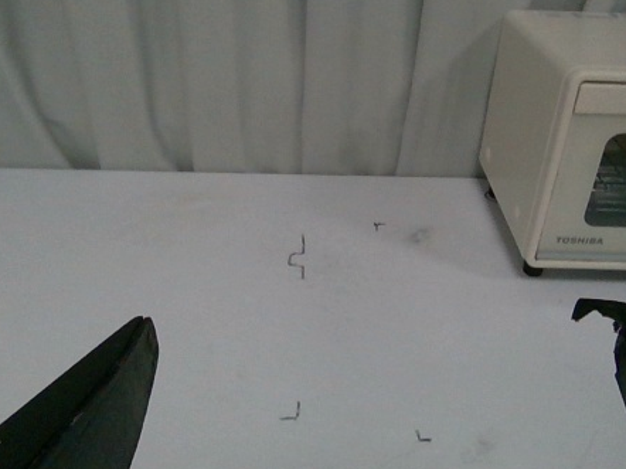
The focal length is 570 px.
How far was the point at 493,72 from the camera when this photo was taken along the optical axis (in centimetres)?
57.9

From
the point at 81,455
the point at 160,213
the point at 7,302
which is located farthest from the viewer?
the point at 160,213

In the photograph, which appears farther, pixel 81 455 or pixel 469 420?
pixel 469 420

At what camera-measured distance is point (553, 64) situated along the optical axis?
439 mm

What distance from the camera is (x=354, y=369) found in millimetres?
431

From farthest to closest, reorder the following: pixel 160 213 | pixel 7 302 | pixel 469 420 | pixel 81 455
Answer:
pixel 160 213
pixel 7 302
pixel 469 420
pixel 81 455

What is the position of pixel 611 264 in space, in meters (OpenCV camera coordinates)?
(0.262, 0.026, 0.491)

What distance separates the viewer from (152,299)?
19.47 inches

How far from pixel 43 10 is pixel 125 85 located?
0.106 m

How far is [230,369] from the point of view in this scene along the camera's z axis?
430 mm

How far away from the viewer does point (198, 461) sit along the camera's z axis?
367 mm

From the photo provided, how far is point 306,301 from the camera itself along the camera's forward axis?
49.3 cm

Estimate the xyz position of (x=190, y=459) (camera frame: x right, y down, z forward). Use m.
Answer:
(-0.078, 0.143, 0.368)

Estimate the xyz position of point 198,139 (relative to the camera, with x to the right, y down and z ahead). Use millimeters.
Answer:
(-128, -107, 636)

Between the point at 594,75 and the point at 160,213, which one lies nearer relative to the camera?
the point at 594,75

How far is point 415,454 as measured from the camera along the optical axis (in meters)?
0.373

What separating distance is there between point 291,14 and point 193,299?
29.4 centimetres

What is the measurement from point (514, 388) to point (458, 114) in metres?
0.313

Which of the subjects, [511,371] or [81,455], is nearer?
[81,455]

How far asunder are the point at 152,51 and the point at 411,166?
0.312 metres

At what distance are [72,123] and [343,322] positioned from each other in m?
0.394

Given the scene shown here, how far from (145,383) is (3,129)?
0.645 meters

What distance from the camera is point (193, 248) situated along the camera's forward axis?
55.4 centimetres
